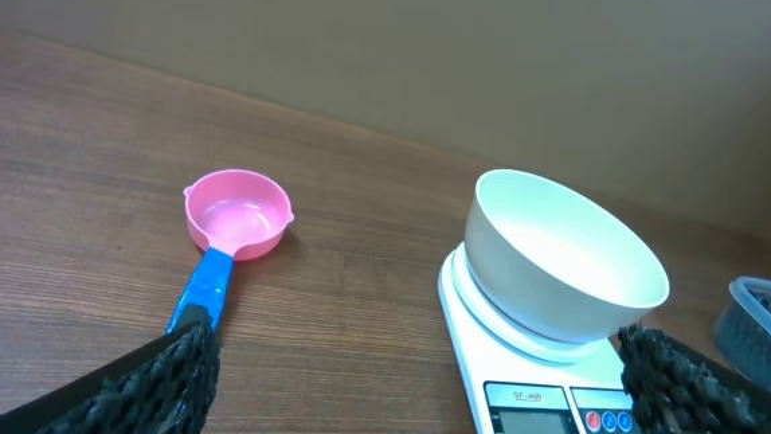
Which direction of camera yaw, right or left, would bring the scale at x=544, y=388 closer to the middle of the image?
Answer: right
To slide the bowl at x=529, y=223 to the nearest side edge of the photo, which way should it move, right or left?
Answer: right
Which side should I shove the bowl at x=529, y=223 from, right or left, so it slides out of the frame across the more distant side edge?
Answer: right
